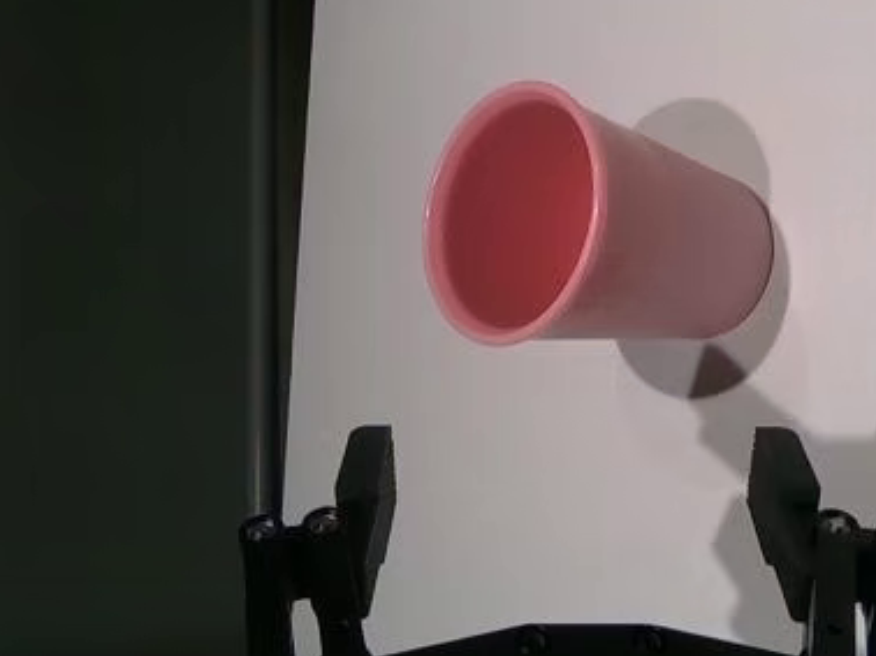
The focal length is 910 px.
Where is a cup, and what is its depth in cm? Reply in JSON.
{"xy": [603, 244], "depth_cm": 20.8}
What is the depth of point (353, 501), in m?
0.156
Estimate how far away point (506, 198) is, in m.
0.266
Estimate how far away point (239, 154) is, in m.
1.023
